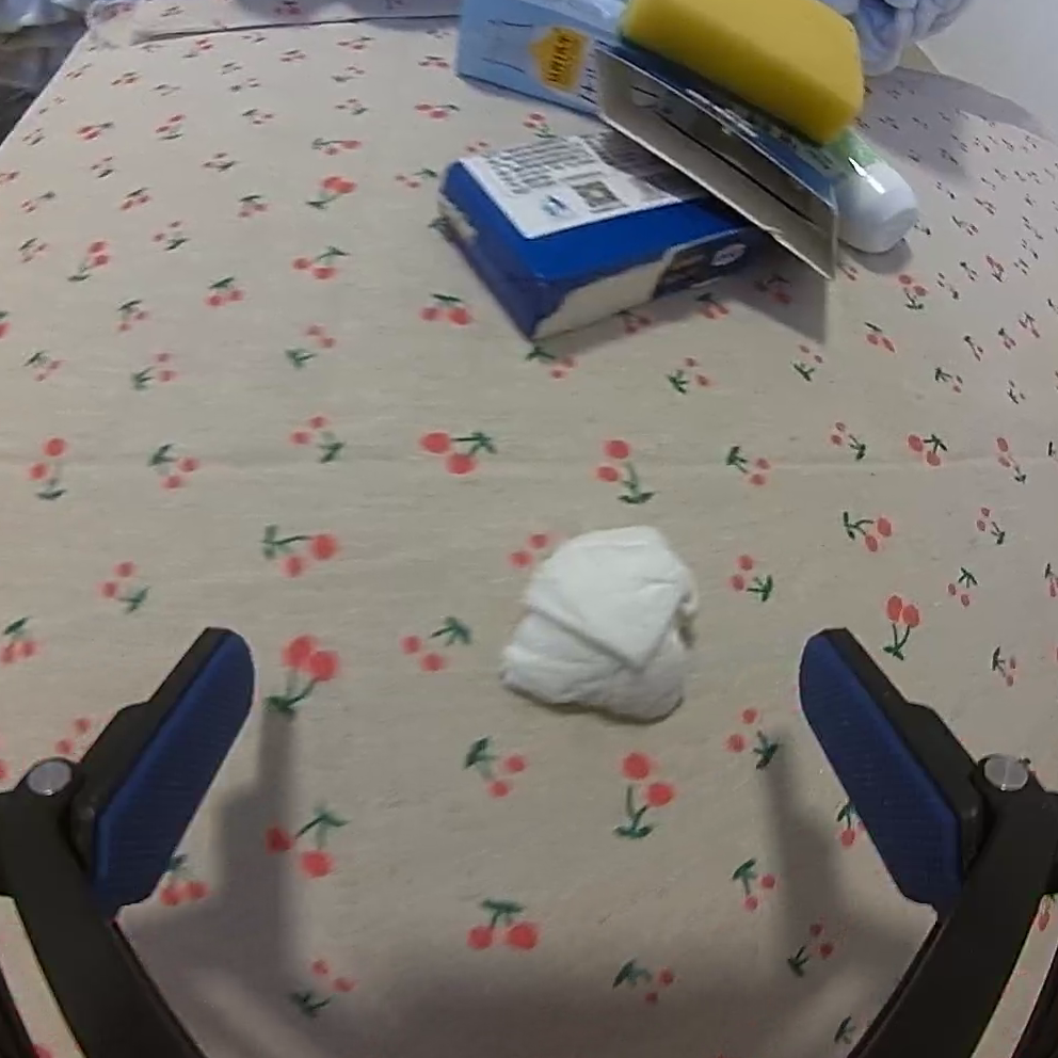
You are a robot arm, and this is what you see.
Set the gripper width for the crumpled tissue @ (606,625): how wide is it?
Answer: 3.4 cm
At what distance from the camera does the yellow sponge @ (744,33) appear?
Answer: 17.3 cm
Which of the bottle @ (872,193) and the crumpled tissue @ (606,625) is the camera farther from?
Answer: the bottle
